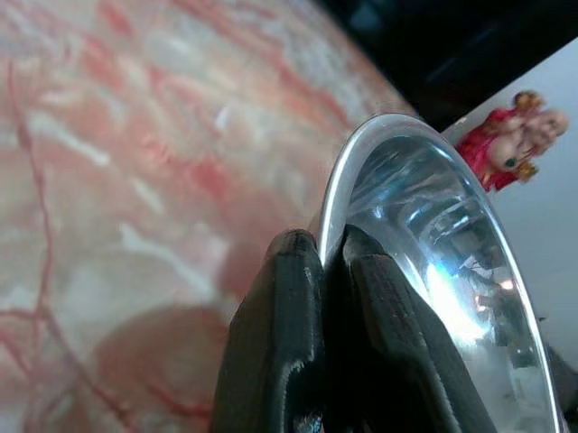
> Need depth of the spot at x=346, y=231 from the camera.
Close to 9.5 cm.
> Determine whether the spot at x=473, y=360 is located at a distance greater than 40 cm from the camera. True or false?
False
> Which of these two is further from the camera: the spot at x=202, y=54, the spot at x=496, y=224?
The spot at x=202, y=54 is further away.
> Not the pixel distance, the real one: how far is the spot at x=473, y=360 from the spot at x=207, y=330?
Around 14.2 cm, point to point.
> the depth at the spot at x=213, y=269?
About 18.9 cm.
